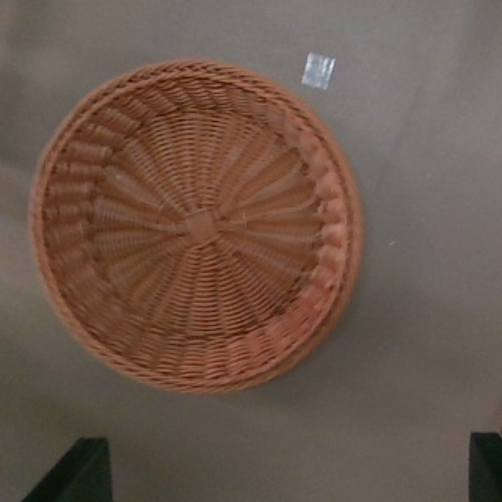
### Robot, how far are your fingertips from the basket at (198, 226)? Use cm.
42.9 cm

